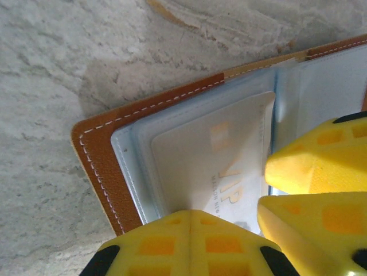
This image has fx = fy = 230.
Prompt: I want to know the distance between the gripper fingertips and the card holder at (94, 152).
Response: approx. 49mm

